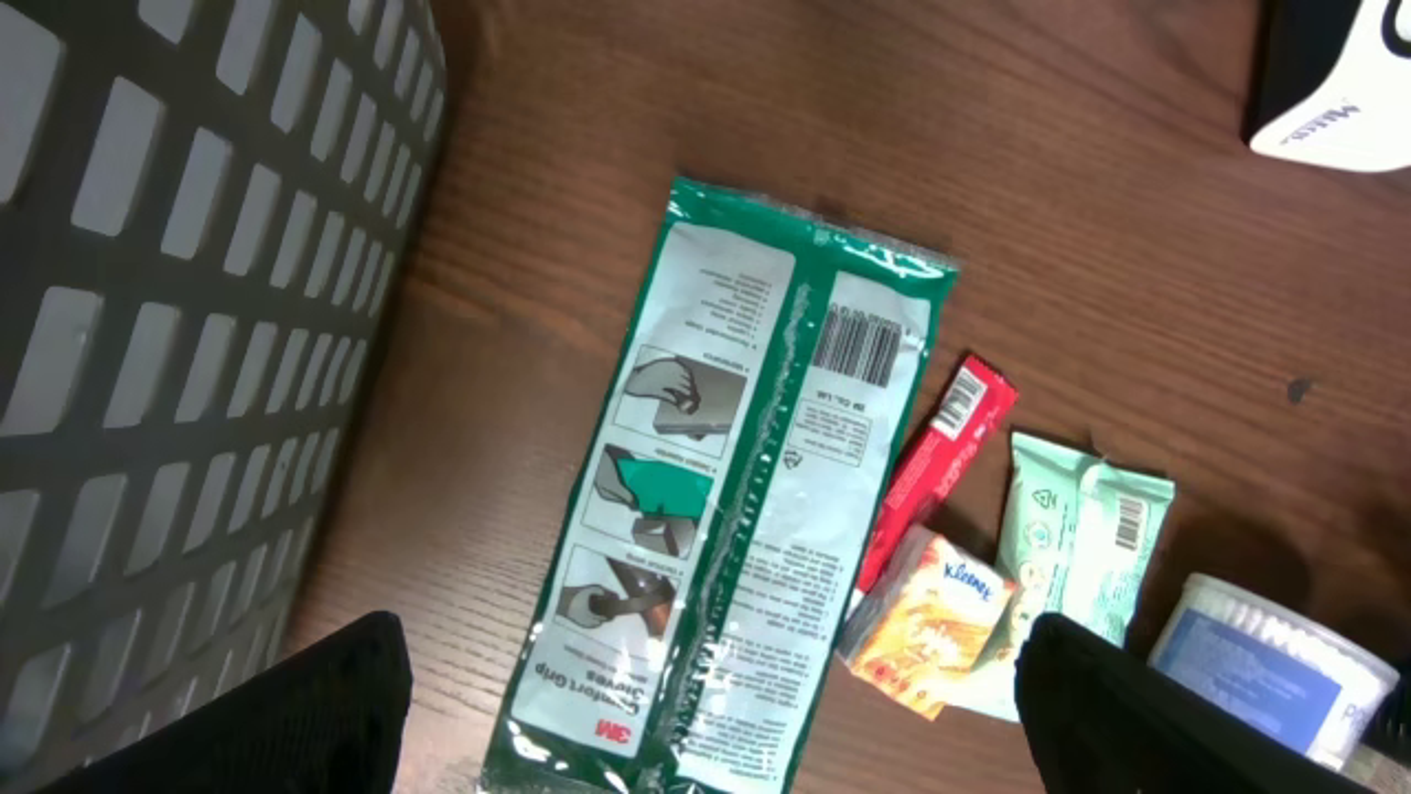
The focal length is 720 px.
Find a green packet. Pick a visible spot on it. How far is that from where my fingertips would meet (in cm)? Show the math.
Where the fingertips would meet: pixel (704, 651), depth ≈ 9.5 cm
Green packet: pixel (781, 334), depth ≈ 32.6 cm
Ahead = object depth - fingertip depth = 32.6 - 9.5 = 23.1 cm
Right of the fingertips ≈ 3.3 cm
Down from the fingertips ≈ -6.2 cm
Straight-line distance = sqrt(ahead^2 + right^2 + down^2) = sqrt(23.1^2 + 3.3^2 + (-6.2)^2) = 24.1 cm
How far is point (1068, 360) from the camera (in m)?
0.36
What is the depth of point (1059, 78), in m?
0.36
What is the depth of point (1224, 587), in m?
0.32
